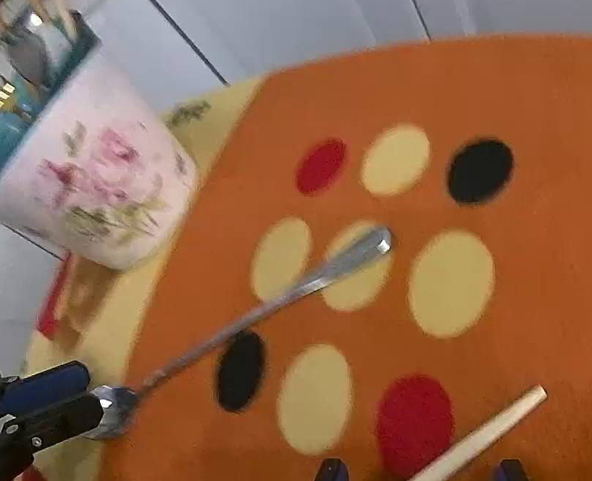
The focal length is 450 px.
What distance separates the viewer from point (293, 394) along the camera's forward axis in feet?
0.530

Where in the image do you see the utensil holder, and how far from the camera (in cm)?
(95,177), 22.6 cm

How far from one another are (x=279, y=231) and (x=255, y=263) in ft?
0.062

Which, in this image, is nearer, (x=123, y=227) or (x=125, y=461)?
(x=125, y=461)

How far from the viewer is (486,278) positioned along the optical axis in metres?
0.144

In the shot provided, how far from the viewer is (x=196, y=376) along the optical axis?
0.196 m

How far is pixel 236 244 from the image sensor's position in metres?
0.229

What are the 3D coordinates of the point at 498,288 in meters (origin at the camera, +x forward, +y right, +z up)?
(0.139, 0.067, -0.015)

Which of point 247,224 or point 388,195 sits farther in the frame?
point 247,224

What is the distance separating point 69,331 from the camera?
11.77 inches

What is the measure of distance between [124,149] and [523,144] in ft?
0.649

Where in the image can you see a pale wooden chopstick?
(446, 461)

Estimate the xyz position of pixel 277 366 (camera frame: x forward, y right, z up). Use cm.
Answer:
(17.3, -0.8, -4.9)

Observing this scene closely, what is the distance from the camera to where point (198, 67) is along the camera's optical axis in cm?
87.2

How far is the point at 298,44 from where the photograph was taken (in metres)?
0.757

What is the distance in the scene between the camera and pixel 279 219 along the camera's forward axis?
0.220 metres

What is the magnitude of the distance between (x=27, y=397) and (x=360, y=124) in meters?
0.233

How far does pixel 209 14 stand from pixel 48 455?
0.749m
